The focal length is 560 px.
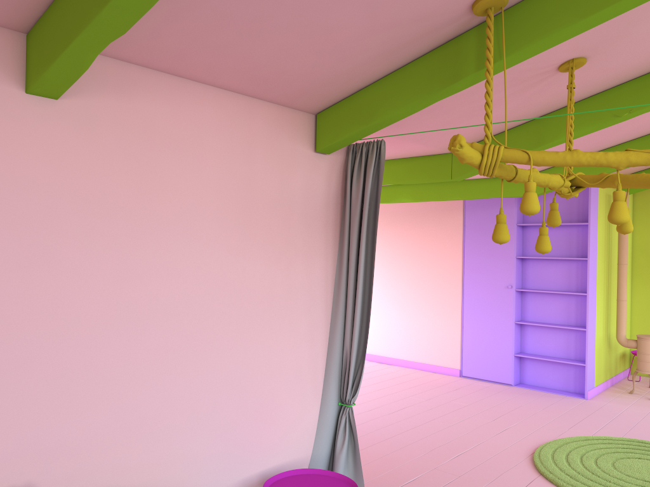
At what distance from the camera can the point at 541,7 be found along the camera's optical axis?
305cm

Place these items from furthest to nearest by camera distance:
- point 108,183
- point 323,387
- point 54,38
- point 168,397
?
point 323,387, point 168,397, point 108,183, point 54,38

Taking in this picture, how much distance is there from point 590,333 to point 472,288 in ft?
5.70

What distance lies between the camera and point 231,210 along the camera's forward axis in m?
3.58

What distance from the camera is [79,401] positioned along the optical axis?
287 cm

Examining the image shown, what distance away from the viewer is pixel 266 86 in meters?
3.58

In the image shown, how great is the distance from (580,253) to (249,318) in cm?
571

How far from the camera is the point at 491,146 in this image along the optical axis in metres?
3.00

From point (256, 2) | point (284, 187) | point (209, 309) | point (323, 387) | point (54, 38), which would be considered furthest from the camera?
point (323, 387)

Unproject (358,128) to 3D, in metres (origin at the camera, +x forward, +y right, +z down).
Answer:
(3.87, 0.23, -0.84)

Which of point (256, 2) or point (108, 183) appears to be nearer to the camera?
point (256, 2)

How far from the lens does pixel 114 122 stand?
2985mm

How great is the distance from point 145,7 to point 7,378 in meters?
1.77

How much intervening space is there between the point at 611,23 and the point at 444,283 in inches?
222

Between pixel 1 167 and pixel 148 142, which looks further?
pixel 148 142

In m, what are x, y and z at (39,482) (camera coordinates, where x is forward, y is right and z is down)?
(2.73, -1.38, 1.13)

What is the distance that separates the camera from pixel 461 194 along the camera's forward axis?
7.81m

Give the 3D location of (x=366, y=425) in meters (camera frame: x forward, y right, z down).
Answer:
(6.22, 0.46, 1.94)

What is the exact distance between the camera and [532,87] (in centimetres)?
438

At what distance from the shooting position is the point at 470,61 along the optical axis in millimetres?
3322

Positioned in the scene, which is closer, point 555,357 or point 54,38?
point 54,38

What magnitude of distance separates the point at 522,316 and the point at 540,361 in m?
0.68

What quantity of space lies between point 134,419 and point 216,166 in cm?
155
